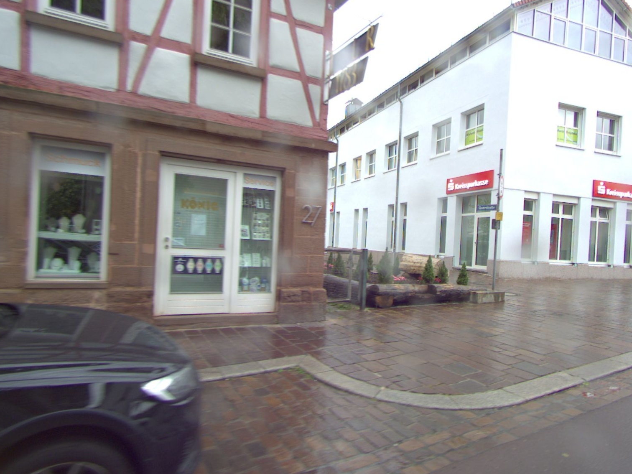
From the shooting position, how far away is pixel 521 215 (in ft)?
53.9

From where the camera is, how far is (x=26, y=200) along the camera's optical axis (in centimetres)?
523

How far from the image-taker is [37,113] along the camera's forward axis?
5.13m

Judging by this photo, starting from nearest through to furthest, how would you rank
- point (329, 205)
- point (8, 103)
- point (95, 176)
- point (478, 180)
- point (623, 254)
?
point (8, 103) < point (95, 176) < point (478, 180) < point (623, 254) < point (329, 205)

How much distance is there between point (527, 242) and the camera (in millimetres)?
16104

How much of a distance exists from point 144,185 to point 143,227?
54cm

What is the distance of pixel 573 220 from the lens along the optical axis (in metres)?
16.6

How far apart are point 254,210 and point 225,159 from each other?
92cm

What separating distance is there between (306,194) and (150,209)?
7.65 feet

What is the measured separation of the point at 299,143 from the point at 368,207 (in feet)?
64.5

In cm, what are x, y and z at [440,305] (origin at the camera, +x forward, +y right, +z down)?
(859, 262, 139)

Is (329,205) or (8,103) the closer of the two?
(8,103)

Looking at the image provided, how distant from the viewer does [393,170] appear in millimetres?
23083

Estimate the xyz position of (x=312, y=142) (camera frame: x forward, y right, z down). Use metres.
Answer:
(6.63, -0.05, -1.45)

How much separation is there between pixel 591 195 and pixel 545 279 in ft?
17.3

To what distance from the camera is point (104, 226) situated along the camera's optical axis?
5.44 m

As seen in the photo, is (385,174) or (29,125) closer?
(29,125)

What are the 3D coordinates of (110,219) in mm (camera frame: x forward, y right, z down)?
(5464, -2676, -219)

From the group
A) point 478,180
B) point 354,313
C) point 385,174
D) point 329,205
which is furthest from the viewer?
point 329,205

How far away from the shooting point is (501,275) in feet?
49.8

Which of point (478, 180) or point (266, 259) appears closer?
point (266, 259)

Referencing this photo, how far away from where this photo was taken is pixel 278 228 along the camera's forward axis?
653 cm

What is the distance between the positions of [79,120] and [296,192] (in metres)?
3.05
